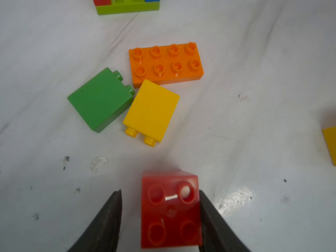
Q: Planning a pinch grasp: is the yellow square brick located at (151, 110) narrower than the 2 centimetres finger gap? (yes/no)
A: no
